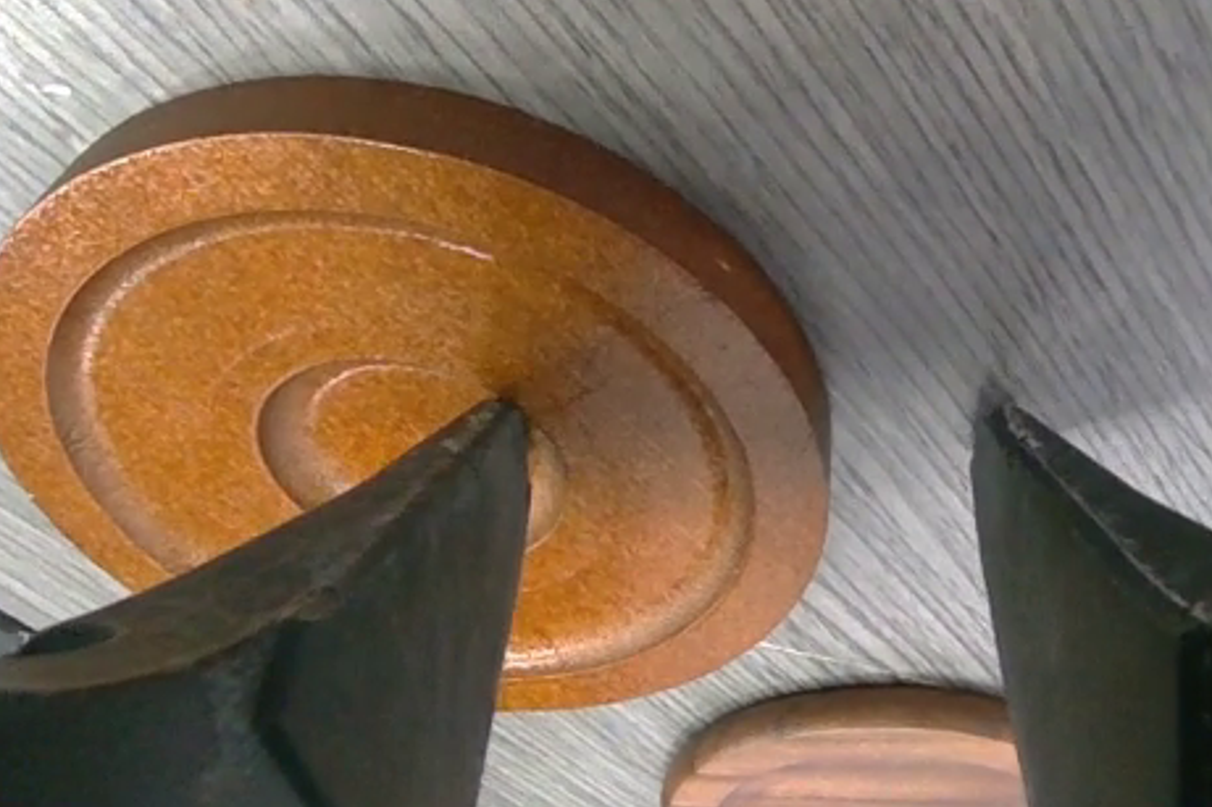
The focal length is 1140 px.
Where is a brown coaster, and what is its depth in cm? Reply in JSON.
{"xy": [324, 261], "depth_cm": 12.8}
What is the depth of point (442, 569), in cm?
11.1
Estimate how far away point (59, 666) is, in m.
0.064
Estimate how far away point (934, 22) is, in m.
0.113
